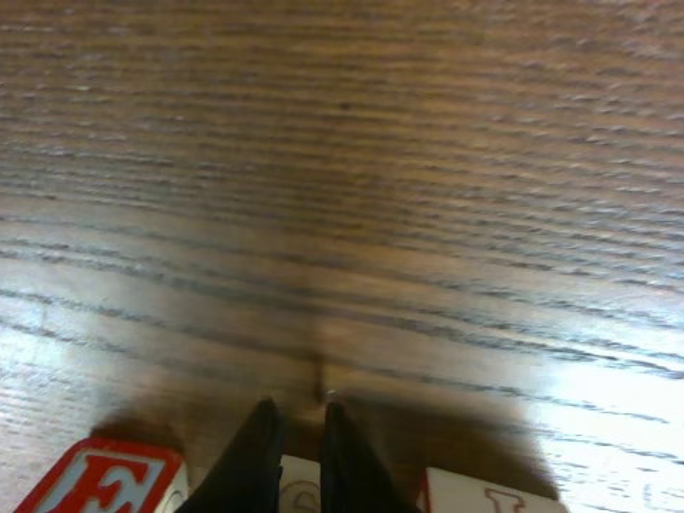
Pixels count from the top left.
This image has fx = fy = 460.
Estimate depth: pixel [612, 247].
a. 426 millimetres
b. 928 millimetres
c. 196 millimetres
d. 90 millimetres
d. 90 millimetres

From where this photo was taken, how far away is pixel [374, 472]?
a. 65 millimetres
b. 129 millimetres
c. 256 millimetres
a. 65 millimetres

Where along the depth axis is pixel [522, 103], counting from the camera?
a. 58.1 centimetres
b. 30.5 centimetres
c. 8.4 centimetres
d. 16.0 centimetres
c. 8.4 centimetres

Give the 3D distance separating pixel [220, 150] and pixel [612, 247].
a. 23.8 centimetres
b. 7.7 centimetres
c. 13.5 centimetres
b. 7.7 centimetres

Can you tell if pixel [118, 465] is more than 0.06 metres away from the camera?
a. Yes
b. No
a. Yes

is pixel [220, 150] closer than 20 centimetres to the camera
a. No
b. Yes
b. Yes

